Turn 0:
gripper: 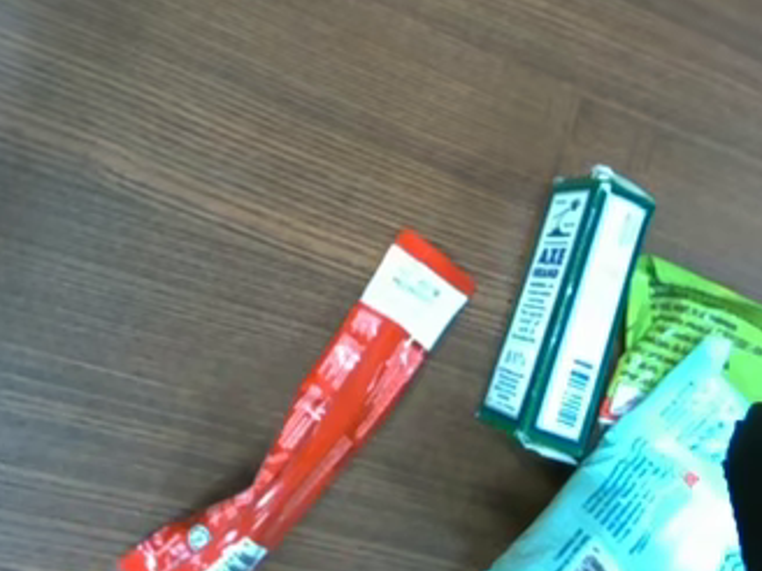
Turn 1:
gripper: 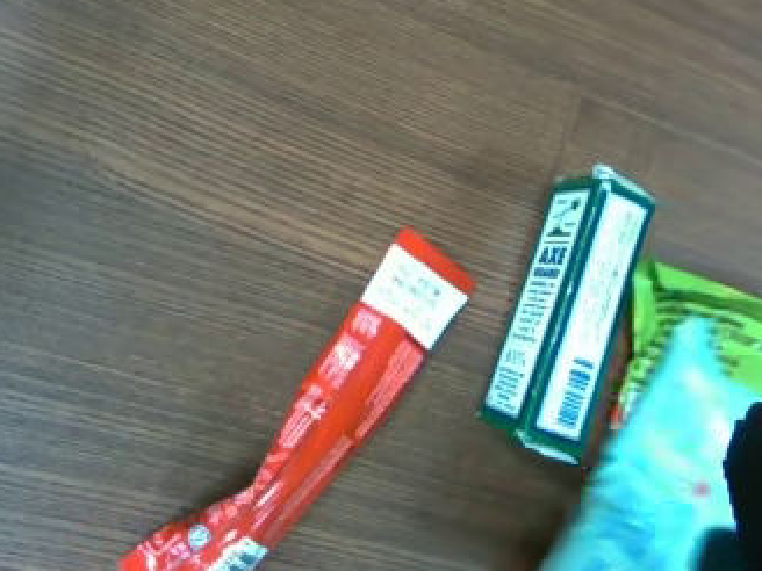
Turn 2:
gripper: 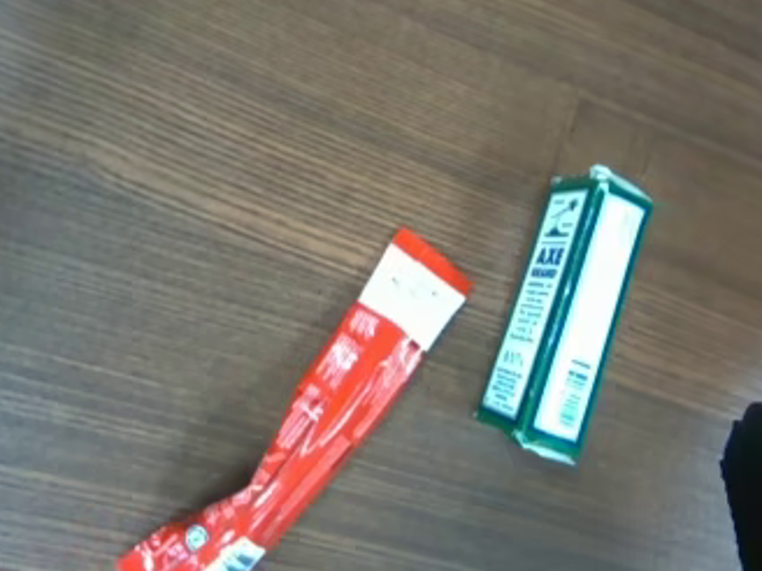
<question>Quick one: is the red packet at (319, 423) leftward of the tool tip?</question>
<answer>Yes.</answer>
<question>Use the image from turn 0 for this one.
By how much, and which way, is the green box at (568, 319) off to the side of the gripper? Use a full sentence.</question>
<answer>Lining my fingers up with the green box at (568, 319) takes a sideways move of 7.0 centimetres to the right.</answer>
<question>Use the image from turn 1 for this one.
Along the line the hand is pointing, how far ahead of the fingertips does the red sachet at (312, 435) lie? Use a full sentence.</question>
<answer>In the gripper's forward direction, the gap from the tips to the red sachet at (312, 435) measures 11.3 centimetres.</answer>
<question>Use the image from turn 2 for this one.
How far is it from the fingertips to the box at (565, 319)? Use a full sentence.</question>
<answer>The gap between the jaw tips and the box at (565, 319) is about 17.7 centimetres.</answer>
